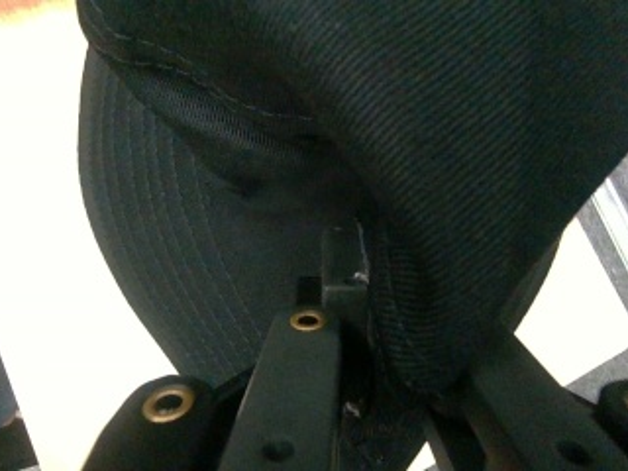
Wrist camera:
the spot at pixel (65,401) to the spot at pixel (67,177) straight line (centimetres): 21.2
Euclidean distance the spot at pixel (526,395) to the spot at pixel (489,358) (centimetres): 0.9
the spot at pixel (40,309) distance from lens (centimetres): 40.1
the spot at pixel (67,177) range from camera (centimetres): 42.4
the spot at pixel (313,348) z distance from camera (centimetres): 7.1
